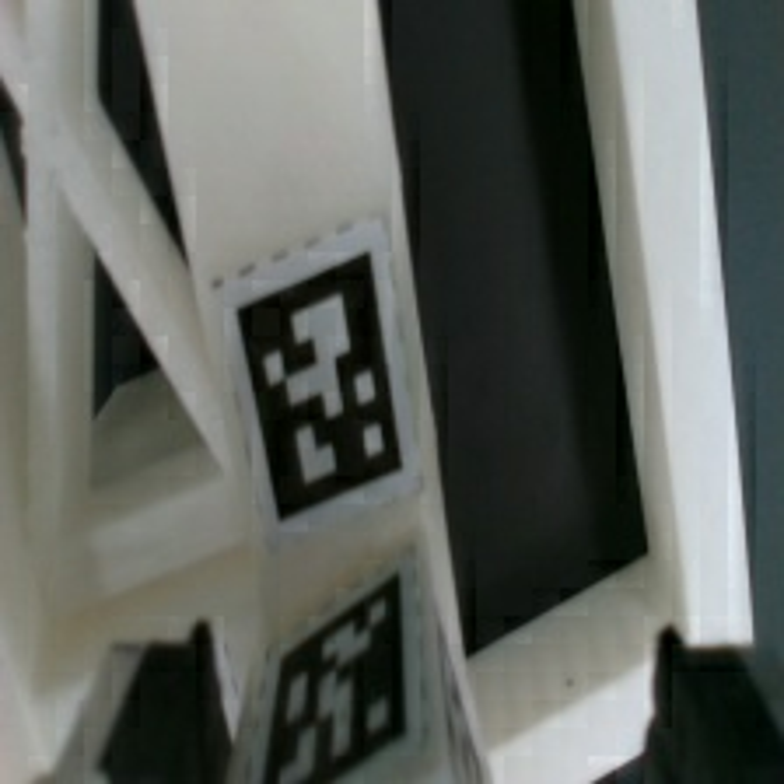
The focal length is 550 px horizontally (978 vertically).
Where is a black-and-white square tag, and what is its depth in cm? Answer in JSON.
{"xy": [320, 369], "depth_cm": 8.3}
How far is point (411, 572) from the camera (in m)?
0.084
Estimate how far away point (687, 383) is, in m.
0.160
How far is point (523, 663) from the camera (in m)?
0.198
